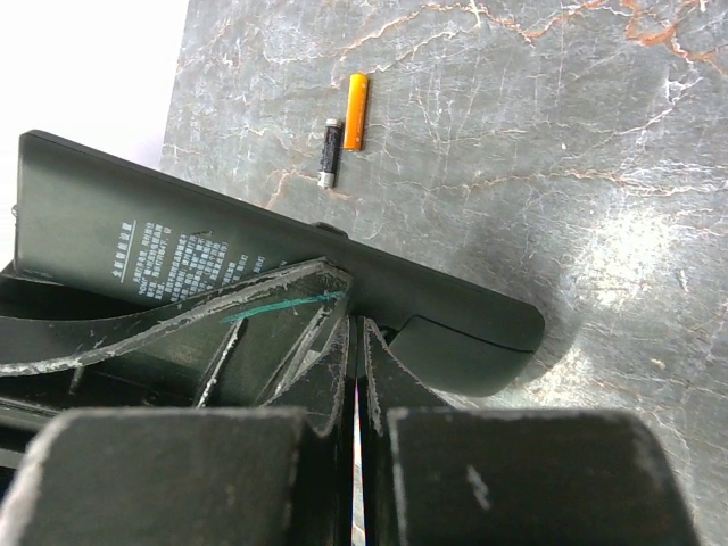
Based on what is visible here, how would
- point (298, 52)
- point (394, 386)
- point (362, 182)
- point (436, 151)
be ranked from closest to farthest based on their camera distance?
point (394, 386)
point (436, 151)
point (362, 182)
point (298, 52)

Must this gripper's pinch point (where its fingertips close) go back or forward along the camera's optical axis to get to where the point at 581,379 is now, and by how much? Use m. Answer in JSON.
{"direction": "forward", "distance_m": 0.021}

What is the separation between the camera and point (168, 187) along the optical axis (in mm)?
126

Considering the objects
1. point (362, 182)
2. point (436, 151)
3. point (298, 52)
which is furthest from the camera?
point (298, 52)

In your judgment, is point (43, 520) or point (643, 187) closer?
point (43, 520)

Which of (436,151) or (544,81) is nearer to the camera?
(544,81)

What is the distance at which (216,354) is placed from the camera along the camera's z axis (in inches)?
5.78

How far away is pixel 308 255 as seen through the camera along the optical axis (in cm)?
13.8

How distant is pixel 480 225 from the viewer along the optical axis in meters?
0.20

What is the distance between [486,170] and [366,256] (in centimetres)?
8.9

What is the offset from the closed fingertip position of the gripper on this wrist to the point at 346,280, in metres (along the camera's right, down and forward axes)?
(-0.003, -0.016, -0.012)

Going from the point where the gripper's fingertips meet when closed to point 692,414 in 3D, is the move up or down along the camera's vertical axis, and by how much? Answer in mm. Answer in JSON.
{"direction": "down", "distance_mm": 28}

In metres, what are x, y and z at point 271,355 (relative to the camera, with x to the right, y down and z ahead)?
(-0.030, 0.027, 0.149)

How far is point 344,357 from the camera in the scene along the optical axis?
0.11 m

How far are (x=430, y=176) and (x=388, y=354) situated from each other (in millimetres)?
139

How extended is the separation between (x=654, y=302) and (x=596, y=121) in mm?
70

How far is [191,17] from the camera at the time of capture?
0.47m

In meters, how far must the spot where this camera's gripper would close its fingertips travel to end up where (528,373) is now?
0.09

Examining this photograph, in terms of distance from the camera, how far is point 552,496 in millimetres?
30

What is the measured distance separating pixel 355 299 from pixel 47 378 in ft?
0.33

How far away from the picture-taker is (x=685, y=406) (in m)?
0.15

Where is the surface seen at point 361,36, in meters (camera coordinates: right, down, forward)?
(-0.001, -0.143, 0.266)

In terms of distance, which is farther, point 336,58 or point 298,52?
point 298,52

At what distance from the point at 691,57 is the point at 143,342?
197 millimetres

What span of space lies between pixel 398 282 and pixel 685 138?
0.351 feet

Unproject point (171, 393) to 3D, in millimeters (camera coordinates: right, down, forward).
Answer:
(-66, 41, 154)

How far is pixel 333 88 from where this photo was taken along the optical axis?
0.29m
